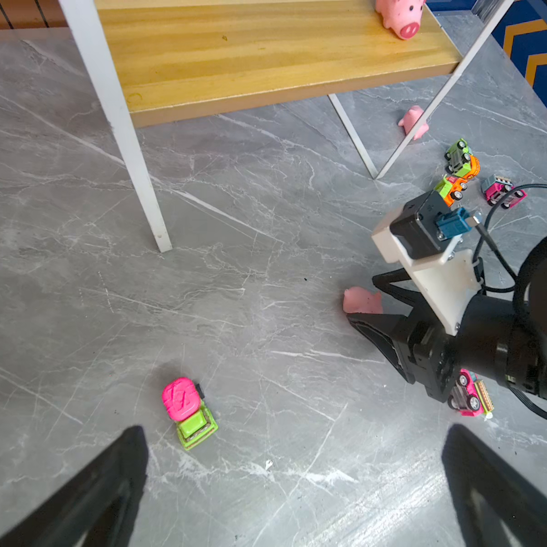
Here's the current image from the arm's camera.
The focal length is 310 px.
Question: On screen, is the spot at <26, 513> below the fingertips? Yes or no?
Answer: Yes.

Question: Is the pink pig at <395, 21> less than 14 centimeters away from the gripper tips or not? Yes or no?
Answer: No.

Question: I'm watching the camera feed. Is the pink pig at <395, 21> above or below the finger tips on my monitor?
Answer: Above.

